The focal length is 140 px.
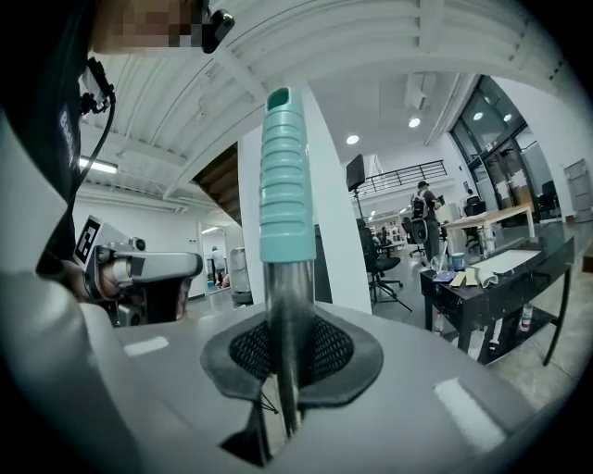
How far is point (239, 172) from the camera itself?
4.821 ft

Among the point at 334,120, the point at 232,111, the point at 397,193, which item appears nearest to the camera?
the point at 232,111

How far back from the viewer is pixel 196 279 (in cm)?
300.7

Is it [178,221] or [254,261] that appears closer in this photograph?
[254,261]

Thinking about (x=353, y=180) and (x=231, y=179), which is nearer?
(x=353, y=180)

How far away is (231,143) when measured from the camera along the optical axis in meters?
1.546

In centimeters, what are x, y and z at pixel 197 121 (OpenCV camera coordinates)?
(-124.2, -135.6, 126.1)

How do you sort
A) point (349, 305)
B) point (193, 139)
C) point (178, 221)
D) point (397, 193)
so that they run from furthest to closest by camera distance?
point (397, 193), point (178, 221), point (193, 139), point (349, 305)

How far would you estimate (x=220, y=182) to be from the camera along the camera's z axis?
7.612 ft

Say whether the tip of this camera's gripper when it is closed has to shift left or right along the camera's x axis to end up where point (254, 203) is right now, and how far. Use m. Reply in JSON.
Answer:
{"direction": "left", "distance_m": 0.427}

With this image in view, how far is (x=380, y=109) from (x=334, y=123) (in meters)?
1.714

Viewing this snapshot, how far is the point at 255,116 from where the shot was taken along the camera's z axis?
1.244 metres

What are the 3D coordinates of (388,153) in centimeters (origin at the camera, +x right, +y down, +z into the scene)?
(414.6, -348.1, 519.7)

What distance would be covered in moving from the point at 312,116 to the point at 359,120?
4.813 meters

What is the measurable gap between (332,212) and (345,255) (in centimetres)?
25.0

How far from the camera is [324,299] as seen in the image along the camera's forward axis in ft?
3.794

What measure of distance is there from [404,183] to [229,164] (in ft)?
21.184

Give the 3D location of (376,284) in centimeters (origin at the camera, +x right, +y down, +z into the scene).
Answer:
(110.0, 75.9, 170.9)

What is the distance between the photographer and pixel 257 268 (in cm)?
129.4

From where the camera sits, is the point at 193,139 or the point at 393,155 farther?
the point at 393,155

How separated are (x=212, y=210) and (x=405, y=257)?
5.905m

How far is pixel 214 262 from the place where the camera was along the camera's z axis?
4.856 m

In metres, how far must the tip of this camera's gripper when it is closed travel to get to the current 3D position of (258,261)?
1.296

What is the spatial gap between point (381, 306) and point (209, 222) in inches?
172.64

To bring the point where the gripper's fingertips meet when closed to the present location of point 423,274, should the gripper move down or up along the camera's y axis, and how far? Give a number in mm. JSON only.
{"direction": "down", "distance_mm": 215}

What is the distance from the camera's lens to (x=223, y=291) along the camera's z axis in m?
3.582

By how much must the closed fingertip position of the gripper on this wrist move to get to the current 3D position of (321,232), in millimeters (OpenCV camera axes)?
(148, -37, 677)
